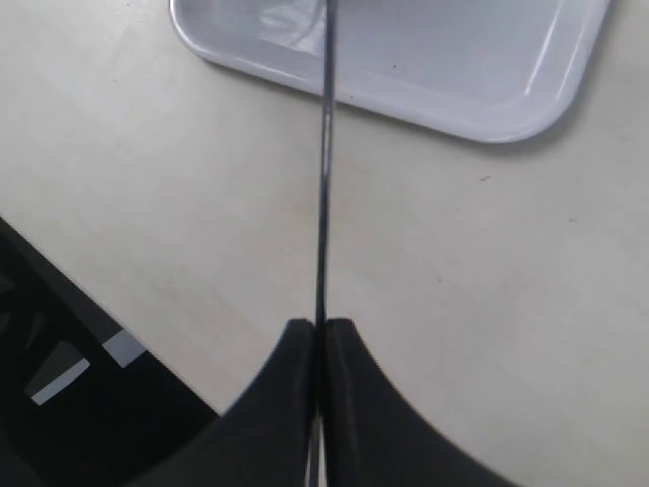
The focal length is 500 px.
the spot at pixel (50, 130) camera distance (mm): 263
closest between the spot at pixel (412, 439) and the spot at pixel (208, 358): spot at pixel (412, 439)
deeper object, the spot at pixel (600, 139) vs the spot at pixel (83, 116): spot at pixel (83, 116)
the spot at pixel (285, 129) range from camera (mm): 237
